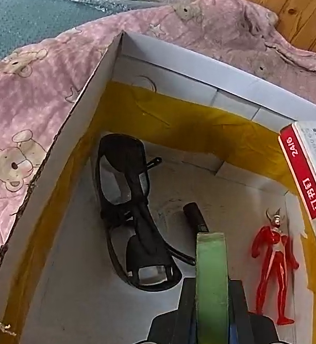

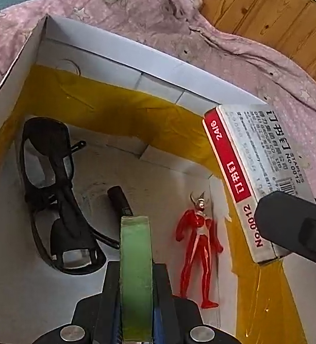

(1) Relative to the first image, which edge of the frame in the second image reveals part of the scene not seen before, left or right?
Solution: right
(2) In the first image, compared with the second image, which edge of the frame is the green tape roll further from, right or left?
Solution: left
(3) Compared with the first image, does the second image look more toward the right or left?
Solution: right
